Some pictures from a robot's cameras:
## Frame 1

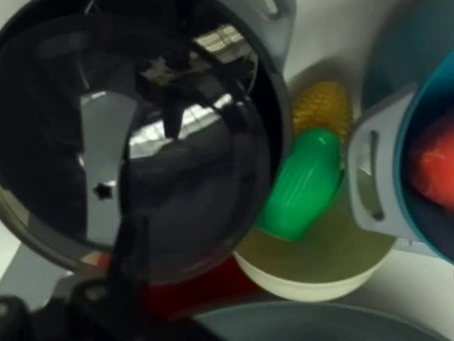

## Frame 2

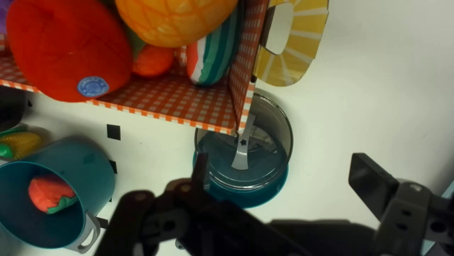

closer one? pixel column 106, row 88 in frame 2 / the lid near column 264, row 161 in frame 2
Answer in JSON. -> {"answer": "pixel column 106, row 88 in frame 2"}
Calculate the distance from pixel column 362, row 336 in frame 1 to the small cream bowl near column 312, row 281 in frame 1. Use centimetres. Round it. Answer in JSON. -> {"answer_cm": 10}
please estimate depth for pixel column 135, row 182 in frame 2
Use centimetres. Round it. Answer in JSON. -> {"answer_cm": 36}
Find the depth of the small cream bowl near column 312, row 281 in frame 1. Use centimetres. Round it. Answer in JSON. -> {"answer_cm": 25}
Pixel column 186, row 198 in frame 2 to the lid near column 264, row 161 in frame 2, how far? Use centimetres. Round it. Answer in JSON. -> {"answer_cm": 20}
